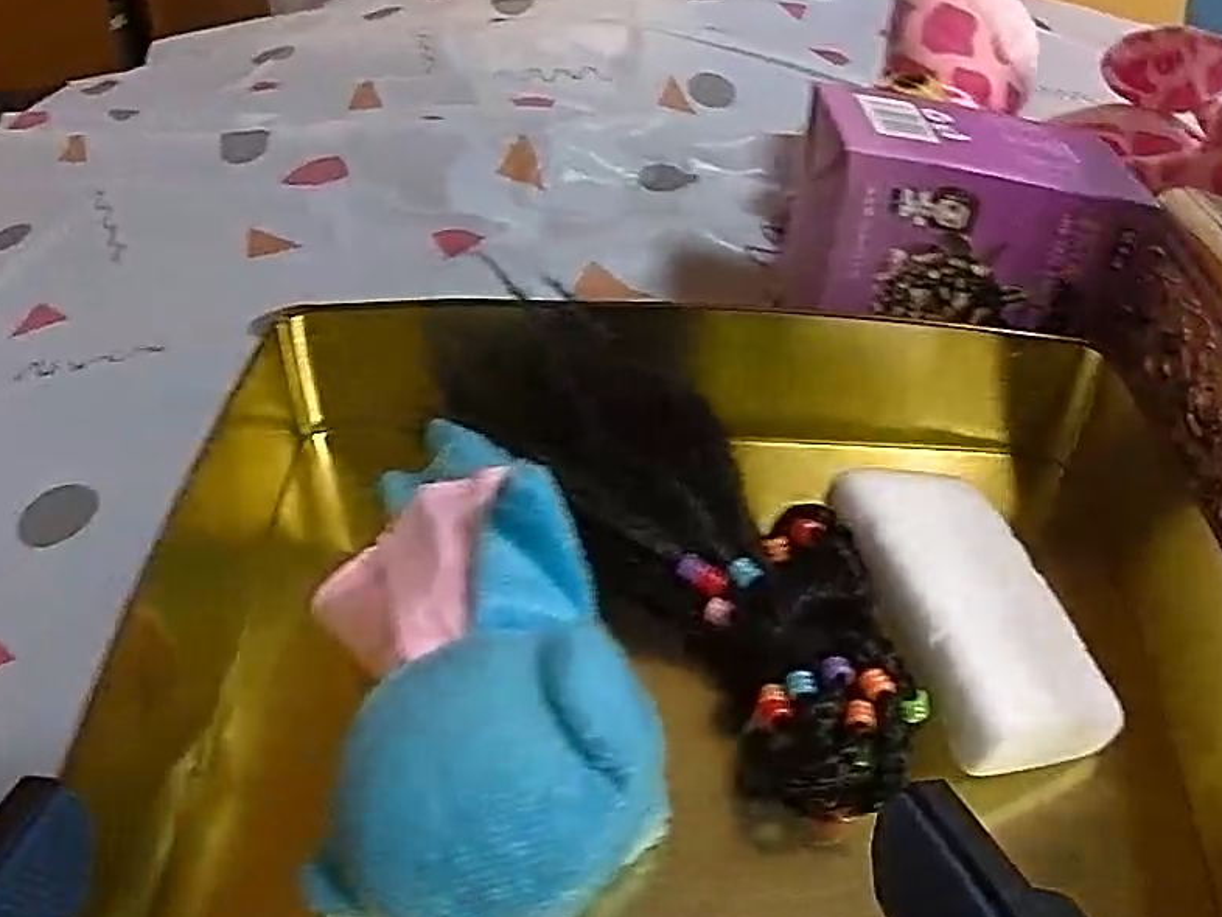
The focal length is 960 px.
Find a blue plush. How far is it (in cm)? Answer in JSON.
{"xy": [501, 770], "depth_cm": 16.4}
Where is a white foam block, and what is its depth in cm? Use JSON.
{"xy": [1019, 693], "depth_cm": 21.4}
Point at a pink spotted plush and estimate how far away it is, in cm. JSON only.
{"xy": [967, 27], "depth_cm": 32.6}
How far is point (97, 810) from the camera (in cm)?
19.1
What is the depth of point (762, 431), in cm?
31.1
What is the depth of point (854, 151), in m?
0.256
